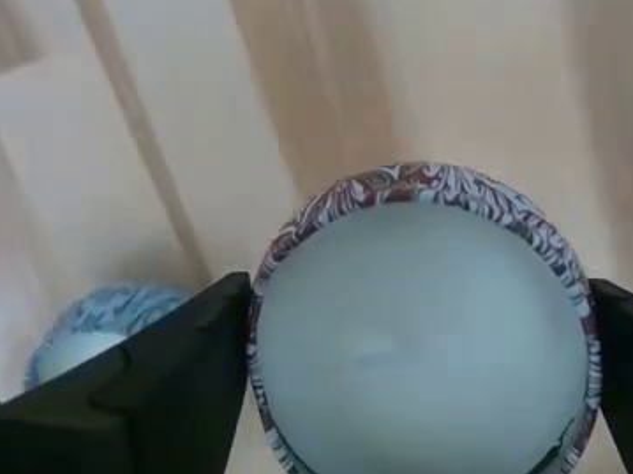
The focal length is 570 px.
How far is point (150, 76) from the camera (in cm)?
16.6
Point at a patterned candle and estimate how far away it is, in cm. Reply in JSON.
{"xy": [417, 358], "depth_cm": 9.2}
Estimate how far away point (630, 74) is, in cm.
15.5
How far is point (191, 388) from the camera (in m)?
0.07
